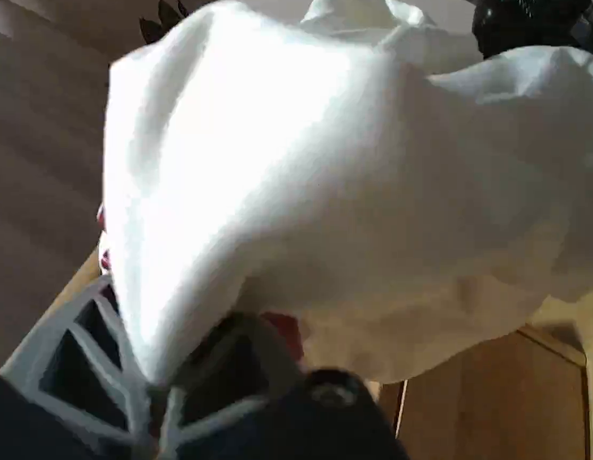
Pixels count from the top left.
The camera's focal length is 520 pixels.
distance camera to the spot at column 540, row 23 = 0.29 metres.
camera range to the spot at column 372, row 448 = 0.07 metres.
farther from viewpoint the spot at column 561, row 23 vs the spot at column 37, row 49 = The spot at column 37, row 49.
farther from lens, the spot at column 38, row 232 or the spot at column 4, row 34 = The spot at column 4, row 34.
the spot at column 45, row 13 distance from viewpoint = 1.78 metres.
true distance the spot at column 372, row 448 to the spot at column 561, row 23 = 0.29 metres.
